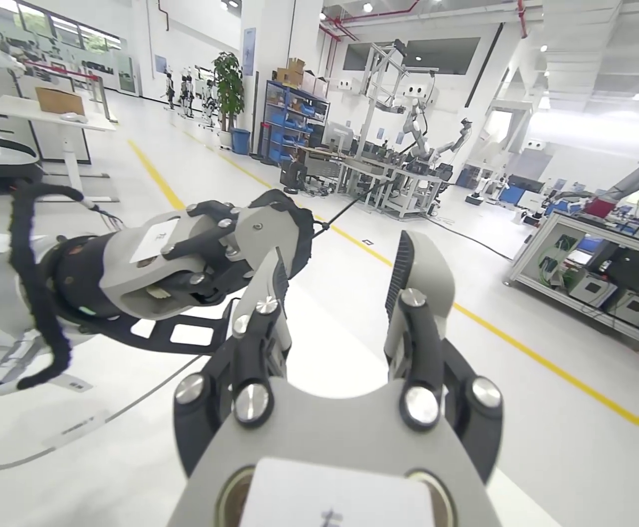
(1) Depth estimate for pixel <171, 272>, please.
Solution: ~12.5 cm.
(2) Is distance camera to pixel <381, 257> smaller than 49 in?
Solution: No.
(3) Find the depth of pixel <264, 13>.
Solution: ~442.5 cm.
